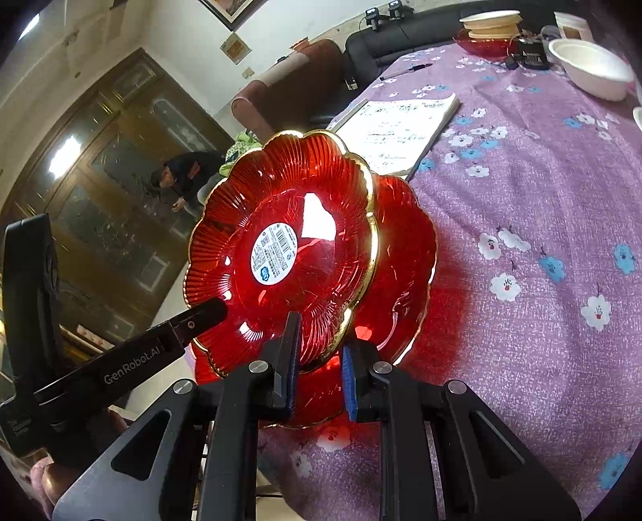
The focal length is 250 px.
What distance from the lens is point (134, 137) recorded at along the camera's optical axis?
6.554 ft

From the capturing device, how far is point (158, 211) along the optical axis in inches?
94.19

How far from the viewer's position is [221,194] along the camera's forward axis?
0.181 meters

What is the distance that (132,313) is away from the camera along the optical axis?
7.414 feet

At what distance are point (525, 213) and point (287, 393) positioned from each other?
179 mm

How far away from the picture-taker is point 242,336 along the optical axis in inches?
6.19

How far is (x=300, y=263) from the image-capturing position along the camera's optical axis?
147 mm

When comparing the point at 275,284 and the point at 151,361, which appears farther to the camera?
the point at 275,284

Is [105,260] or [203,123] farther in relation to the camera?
[203,123]

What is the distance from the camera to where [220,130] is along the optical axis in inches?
108.94

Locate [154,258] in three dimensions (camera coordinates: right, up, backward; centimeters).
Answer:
(-188.3, 4.7, -241.6)

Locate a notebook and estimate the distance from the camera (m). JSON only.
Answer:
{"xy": [401, 128], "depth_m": 0.257}

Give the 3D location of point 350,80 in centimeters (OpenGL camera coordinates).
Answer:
(21.4, 115.9, -125.6)

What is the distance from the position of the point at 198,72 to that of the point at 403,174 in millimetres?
3174

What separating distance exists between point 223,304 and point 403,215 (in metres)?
0.131

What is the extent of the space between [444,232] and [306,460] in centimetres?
17.3

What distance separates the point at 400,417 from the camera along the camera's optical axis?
0.176 ft

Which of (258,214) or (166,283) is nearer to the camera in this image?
(258,214)
